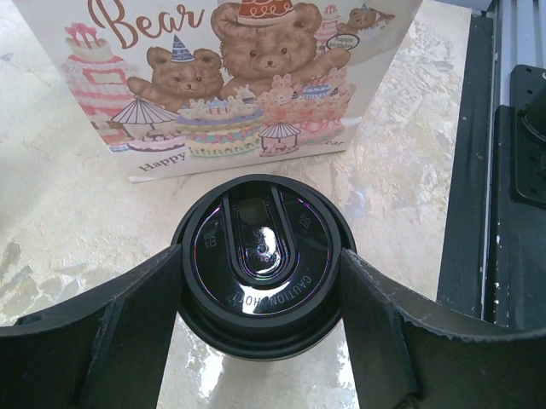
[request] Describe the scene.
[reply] A gripper's two dark fingers are on either side of a round, shiny lid on a pale, mottled surface. Behind it stands a white item printed with teddy bears, cakes and party hats. Dark equipment and metal rails are visible along the right edge.
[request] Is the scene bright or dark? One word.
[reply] Bright
[request] How far apart, point to point, are the gift bag at pixel x=222, y=76 and the lid at pixel x=255, y=246? Use a full sentence.
[reply] The distance from the gift bag at pixel x=222, y=76 to the lid at pixel x=255, y=246 is 4.7 inches.
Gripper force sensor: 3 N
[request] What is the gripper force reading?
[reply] 3 N
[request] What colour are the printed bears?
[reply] The printed bears are brown.
